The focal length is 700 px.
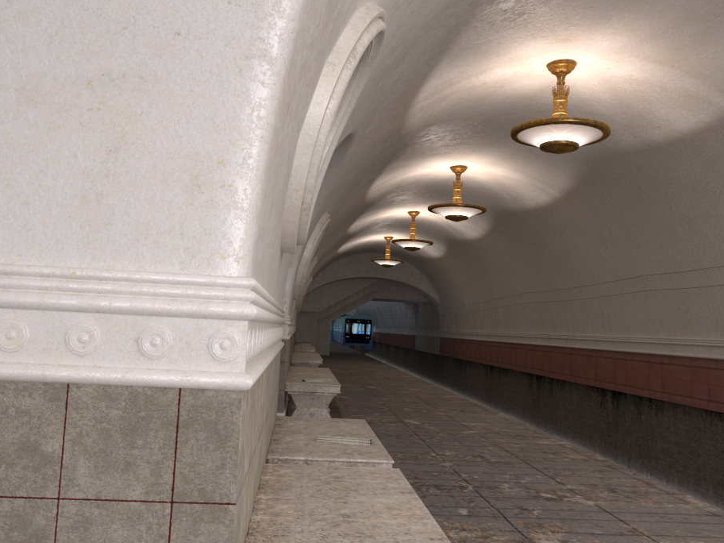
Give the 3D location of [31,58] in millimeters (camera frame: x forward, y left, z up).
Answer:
(1622, 765, 493)

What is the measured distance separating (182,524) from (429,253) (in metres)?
21.3

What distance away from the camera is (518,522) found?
4.30 meters

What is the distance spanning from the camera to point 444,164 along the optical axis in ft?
39.4

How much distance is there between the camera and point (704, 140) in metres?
7.88

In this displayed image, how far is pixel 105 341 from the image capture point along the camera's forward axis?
63.4 inches

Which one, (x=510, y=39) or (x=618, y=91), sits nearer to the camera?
(x=510, y=39)

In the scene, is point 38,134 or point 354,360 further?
point 354,360

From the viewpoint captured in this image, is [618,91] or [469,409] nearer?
[618,91]

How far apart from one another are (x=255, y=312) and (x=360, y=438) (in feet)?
7.71

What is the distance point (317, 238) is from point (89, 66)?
7.22 meters

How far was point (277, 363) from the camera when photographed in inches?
170

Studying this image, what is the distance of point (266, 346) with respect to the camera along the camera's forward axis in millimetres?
2508

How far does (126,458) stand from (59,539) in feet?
0.74

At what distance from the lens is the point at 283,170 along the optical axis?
2389 millimetres

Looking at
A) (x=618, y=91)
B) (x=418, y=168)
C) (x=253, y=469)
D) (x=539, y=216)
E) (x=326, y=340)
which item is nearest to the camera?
(x=253, y=469)

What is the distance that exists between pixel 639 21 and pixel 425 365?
82.9 feet

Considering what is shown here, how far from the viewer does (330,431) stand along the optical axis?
4.22 metres

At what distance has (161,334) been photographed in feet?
5.31

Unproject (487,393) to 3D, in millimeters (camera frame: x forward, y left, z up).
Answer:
(20582, -3648, -3556)

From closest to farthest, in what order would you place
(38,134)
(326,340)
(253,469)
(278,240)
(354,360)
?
(38,134)
(253,469)
(278,240)
(354,360)
(326,340)

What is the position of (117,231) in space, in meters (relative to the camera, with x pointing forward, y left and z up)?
(1.64, 0.57, 0.09)

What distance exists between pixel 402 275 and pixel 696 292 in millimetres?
17163
